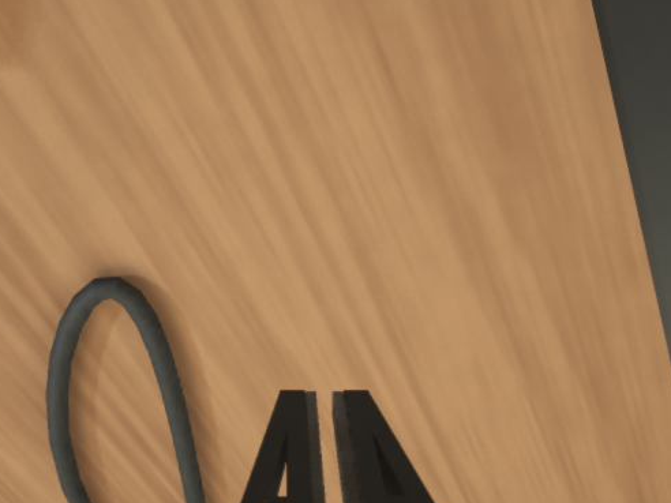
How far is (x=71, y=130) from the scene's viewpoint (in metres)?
0.176

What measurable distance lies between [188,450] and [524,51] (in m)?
0.158

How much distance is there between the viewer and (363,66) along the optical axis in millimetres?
175

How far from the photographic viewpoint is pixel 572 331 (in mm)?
221

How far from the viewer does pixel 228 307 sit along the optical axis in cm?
20.6

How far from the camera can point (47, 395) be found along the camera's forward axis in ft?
0.685

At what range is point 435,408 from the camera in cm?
23.1

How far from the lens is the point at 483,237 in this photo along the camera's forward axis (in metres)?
0.202

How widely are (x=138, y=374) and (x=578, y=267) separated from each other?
14.0 centimetres

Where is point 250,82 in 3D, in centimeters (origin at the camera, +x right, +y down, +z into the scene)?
(-2.2, -4.3, 17.4)

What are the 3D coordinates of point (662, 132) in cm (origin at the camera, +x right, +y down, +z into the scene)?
(8.9, -3.2, 19.3)

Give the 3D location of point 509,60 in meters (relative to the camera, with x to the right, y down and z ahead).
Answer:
(0.044, -0.048, 0.178)

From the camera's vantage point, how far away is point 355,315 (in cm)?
21.1

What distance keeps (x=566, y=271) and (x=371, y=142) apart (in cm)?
7.4

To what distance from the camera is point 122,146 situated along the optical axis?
17.9 cm
